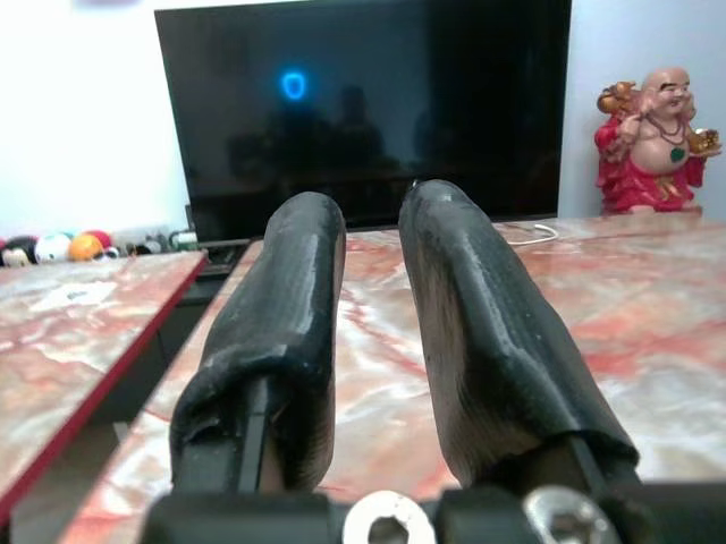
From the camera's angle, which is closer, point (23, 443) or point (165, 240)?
point (23, 443)

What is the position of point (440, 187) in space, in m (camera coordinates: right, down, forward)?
(0.016, -0.016, 0.091)

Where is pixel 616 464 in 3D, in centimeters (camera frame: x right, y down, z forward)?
(3.6, 2.8, 6.4)

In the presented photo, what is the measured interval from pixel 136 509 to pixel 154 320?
0.366 metres

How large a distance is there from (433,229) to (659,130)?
1461 mm

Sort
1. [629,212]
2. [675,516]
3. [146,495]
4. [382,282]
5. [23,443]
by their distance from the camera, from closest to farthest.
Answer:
[675,516], [146,495], [23,443], [382,282], [629,212]

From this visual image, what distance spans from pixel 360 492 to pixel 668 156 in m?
1.323

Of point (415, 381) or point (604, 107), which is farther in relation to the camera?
point (604, 107)

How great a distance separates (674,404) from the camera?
13.96 inches

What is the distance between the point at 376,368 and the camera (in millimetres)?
433

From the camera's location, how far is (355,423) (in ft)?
1.179

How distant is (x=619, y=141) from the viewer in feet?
3.966

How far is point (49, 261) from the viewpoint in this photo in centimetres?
135.9

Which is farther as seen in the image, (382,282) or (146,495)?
(382,282)

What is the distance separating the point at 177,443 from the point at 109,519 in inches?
11.47

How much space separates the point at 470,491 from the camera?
0.190 ft

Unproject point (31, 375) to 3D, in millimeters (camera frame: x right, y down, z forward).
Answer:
(-349, 116, 487)

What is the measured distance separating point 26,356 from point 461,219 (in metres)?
0.618

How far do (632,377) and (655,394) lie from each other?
1.01 inches

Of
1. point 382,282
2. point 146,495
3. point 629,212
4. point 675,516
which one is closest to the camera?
point 675,516

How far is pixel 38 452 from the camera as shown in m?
0.371

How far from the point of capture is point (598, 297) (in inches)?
21.89

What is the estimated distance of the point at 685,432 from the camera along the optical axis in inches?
12.76
